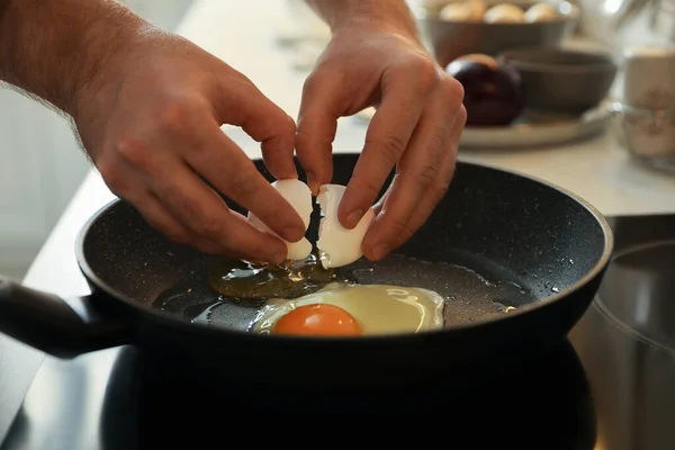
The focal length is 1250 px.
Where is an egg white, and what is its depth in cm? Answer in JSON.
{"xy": [366, 308], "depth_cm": 70.6}
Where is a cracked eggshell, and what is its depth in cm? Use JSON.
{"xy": [335, 233], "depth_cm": 70.3}
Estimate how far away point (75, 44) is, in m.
0.683
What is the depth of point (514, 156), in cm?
100.4
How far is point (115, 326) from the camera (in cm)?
58.2
